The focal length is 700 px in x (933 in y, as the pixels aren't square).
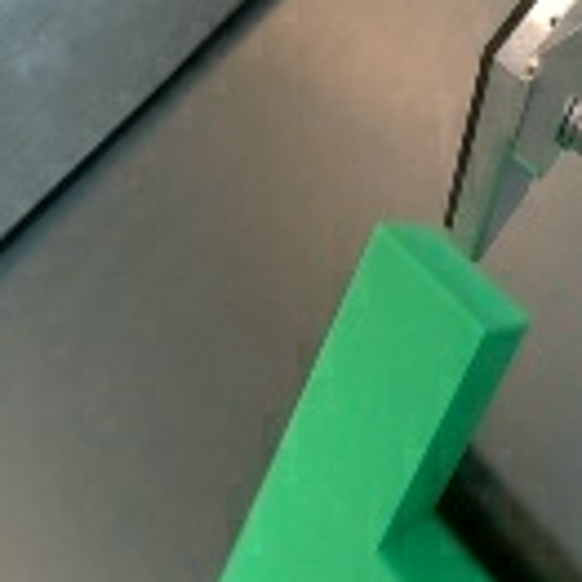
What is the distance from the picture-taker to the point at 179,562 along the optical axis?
0.753 feet

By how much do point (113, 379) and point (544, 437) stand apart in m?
0.15

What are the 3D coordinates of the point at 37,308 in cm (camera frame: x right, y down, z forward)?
(-10.0, 0.5, 27.5)

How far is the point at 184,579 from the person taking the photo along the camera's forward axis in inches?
8.93

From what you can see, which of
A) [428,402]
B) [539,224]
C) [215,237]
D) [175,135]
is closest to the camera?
[428,402]

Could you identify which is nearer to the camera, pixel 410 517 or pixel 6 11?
pixel 410 517

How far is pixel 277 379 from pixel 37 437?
0.09 meters

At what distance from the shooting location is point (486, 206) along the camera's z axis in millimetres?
127

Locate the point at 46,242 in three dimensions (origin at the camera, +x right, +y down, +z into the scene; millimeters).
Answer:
(-102, -15, 287)

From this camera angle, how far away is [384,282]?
0.498 ft

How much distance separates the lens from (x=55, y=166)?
11.30 inches

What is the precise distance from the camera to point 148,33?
0.30m

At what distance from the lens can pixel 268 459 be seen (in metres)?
0.24

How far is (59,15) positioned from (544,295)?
21.0cm

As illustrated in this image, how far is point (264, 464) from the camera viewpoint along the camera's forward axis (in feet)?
0.78

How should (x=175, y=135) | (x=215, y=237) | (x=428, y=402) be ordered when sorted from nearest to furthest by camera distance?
(x=428, y=402)
(x=215, y=237)
(x=175, y=135)

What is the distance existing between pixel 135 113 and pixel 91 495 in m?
0.12

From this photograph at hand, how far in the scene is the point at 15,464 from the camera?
0.25 metres

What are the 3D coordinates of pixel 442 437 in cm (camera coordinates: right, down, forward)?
(3.2, 2.3, 15.2)

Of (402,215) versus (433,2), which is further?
(433,2)

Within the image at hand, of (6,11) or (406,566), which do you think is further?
(6,11)

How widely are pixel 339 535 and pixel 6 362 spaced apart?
0.16 m

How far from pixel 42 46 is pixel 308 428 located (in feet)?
0.62
